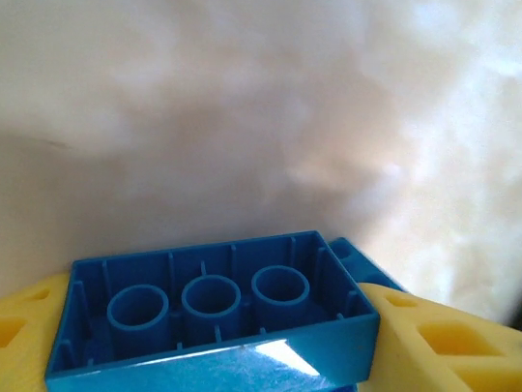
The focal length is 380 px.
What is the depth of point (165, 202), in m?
0.096
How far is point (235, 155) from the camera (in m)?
0.099
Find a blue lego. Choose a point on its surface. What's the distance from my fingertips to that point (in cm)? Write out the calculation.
Where the fingertips would meet: pixel (220, 301), depth ~ 9.4 cm
Blue lego: pixel (267, 314), depth ~ 7.9 cm
Forward = object depth - fingertip depth = 7.9 - 9.4 = -1.5 cm
Right of the fingertips ~ 1.0 cm
Down from the fingertips ~ -0.3 cm
Distance = sqrt(forward**2 + right**2 + down**2) = sqrt((-1.5)**2 + 1.0**2 + (-0.3)**2) = 1.8 cm
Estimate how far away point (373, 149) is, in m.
0.119
